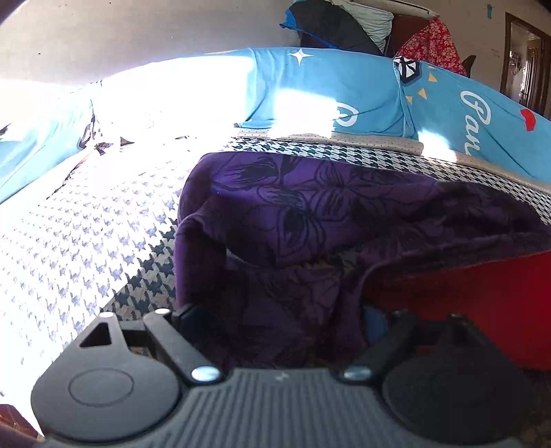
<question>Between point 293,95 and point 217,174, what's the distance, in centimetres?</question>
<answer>About 30.4 centimetres.</answer>
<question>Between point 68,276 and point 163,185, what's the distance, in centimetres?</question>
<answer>About 17.8 centimetres.</answer>
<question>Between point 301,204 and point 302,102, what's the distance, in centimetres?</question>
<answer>About 31.6 centimetres.</answer>
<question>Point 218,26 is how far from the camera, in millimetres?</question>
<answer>About 819 millimetres.</answer>
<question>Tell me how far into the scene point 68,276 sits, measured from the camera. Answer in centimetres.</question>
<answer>About 19.7 centimetres.</answer>
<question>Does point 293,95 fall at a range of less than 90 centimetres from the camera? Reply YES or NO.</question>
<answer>YES.</answer>
